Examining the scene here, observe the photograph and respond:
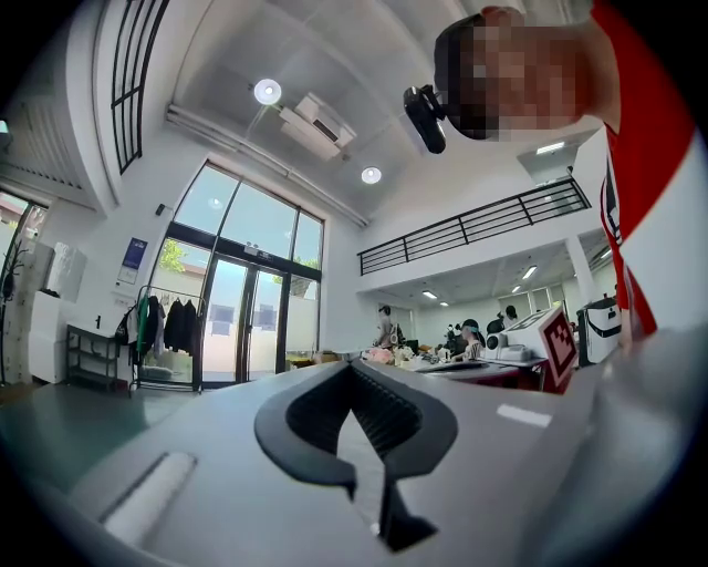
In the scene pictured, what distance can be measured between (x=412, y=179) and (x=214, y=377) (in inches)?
263.36

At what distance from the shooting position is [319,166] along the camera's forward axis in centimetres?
408.0

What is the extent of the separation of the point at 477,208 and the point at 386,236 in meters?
2.479

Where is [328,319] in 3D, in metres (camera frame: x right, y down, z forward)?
(-0.544, 0.898, 3.828)

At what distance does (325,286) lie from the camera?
4039 mm

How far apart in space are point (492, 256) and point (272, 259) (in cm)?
464.0

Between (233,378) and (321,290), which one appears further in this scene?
(321,290)

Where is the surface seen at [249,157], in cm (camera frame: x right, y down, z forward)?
(-225.9, -274.4, 286.9)

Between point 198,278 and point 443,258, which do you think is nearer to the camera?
point 198,278

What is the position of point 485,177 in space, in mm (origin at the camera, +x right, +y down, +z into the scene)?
(3308, -2561, 3080)

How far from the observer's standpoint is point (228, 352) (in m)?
2.410

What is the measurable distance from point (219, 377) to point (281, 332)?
142.6cm

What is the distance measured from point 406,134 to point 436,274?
3774 millimetres

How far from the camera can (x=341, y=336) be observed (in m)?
4.011

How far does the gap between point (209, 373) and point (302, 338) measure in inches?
76.77

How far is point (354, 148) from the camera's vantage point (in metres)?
3.811

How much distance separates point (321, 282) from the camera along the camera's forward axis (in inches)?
164.06

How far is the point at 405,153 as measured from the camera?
398.6 cm

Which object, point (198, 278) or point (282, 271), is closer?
point (198, 278)

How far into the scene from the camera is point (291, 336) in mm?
3335

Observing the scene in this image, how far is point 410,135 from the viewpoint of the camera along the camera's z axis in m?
3.496
